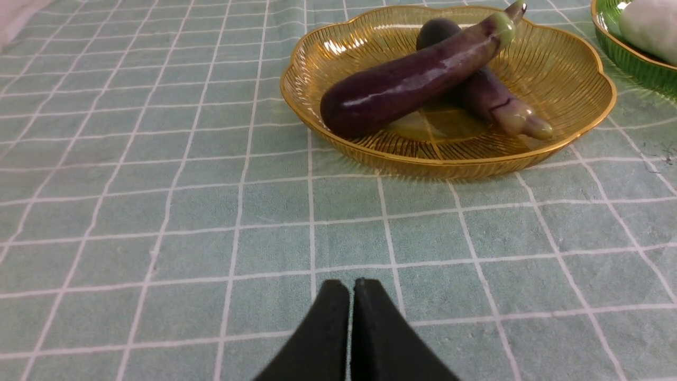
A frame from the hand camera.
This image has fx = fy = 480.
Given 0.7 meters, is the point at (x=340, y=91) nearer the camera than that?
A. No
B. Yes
B

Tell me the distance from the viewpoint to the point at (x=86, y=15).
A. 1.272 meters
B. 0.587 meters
B

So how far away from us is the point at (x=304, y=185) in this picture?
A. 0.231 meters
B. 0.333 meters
B

